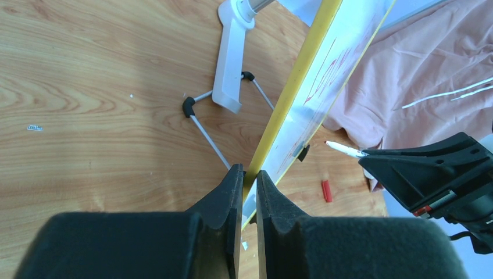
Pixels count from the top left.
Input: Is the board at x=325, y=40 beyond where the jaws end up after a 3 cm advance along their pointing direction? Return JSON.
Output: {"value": false}
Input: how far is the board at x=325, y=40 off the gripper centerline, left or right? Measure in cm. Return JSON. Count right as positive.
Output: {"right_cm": 3.1}
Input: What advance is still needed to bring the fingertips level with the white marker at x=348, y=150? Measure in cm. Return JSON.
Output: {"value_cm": 11.1}
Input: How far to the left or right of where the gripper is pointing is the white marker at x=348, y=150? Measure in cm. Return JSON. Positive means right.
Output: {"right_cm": 11.9}
